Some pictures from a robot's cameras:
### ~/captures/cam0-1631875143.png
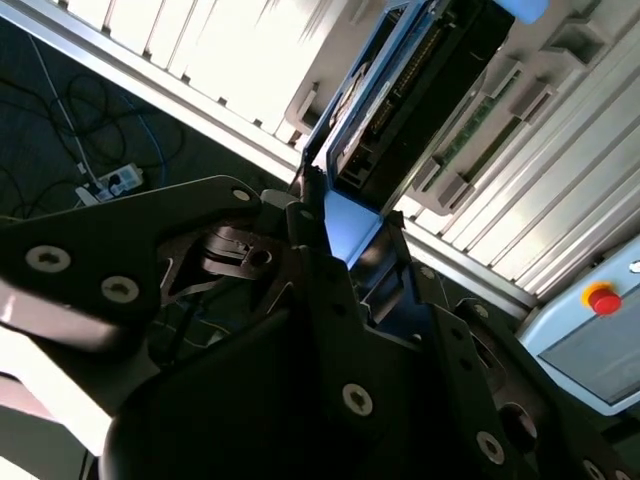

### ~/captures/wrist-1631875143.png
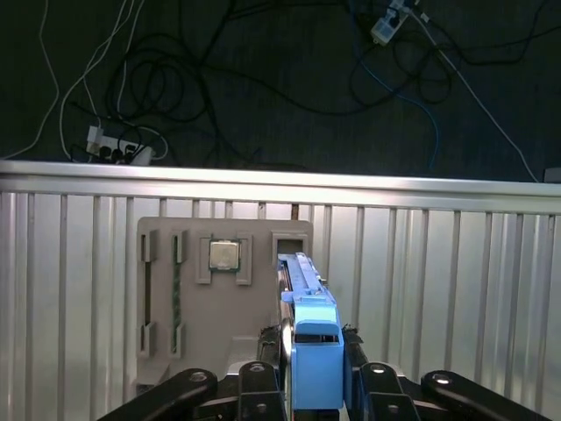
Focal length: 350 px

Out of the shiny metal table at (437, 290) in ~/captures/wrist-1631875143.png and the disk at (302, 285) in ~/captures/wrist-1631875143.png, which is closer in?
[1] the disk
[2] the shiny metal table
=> [1] the disk
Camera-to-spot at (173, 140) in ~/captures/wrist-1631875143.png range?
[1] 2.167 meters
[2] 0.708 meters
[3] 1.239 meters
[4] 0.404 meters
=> [3] 1.239 meters
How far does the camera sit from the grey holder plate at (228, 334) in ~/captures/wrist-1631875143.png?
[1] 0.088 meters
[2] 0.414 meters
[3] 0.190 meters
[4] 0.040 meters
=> [2] 0.414 meters
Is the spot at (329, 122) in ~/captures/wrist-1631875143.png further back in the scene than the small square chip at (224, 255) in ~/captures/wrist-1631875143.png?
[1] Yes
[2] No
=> [1] Yes
